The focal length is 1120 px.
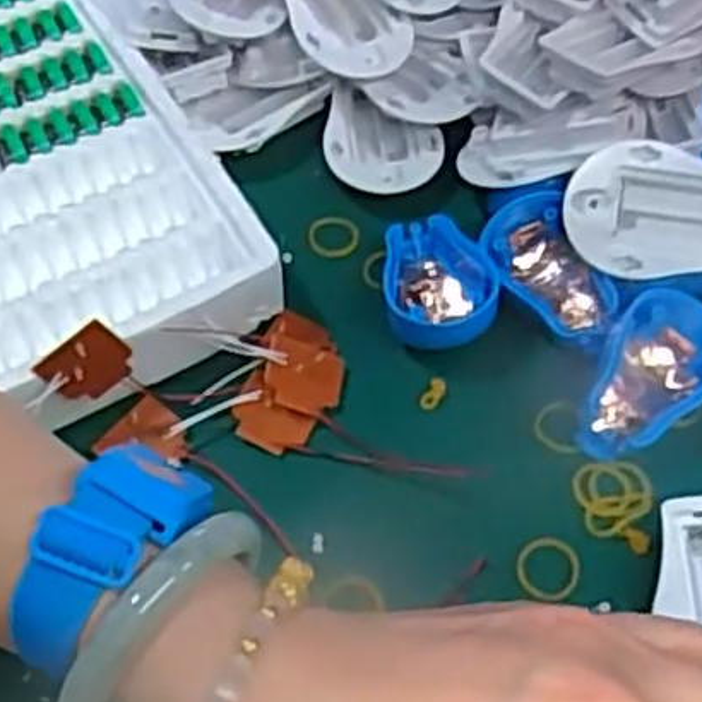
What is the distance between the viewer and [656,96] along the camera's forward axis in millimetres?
485

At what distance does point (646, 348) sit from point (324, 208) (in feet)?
0.508

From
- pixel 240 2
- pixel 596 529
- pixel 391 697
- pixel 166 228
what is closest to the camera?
pixel 391 697

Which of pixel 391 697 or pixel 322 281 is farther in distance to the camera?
pixel 322 281

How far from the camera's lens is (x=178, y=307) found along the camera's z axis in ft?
1.404

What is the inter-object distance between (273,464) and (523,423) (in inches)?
3.95

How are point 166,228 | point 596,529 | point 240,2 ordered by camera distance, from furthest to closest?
point 240,2
point 166,228
point 596,529

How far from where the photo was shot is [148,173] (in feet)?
1.567

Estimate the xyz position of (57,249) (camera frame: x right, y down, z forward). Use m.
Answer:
(-0.122, -0.042, 0.460)

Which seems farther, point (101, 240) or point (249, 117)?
point (249, 117)

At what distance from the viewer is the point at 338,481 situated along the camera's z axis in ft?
1.431

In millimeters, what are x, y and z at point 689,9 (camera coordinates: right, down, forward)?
(139, -141, 466)

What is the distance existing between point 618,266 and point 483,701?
0.251 m

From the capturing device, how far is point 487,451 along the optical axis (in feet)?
1.445

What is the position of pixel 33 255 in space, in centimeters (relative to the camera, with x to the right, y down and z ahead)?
(-13.1, -3.9, 45.8)

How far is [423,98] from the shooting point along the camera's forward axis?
51.4 cm

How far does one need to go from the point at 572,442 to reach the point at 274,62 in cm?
22.4

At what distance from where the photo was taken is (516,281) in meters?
0.464

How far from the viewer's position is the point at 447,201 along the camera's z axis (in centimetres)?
50.0

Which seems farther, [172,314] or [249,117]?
[249,117]

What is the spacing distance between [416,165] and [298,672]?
1.001 ft

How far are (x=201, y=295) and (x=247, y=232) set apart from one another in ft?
0.127

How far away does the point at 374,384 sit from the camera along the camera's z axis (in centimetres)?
46.2
